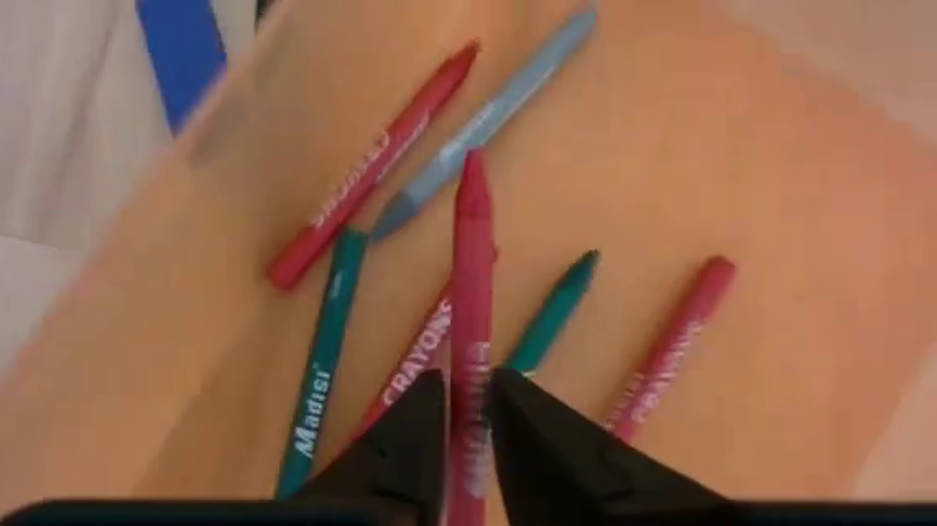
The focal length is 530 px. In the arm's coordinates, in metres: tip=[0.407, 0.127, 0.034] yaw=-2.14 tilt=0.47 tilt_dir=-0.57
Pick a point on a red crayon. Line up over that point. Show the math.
Red crayon: pixel (470, 296)
Going straight down, the gripper lands at: (464, 388)
Offset right in the image ≈ -0.001 m
Offset up in the image ≈ 0.017 m
Image right, in the arm's axes = (cos(yaw), sin(yaw)) = (cos(-2.14), sin(-2.14)) = (-0.539, -0.842)
Image up, in the arm's axes = (-sin(yaw), cos(yaw)) = (0.842, -0.539)
Move = offset right × image right + offset up × image up = -0.001 × (-0.539, -0.842) + 0.017 × (0.842, -0.539) = (0.015, -0.008) m
Target = tip + move = (0.407, 0.127) + (0.015, -0.008) = (0.422, 0.119) m
Distance to move = √(0.015² + (-0.008)²) = 0.017 m
Lined up before the move (within 0.02 m)? 0.017 < 0.02, so yes
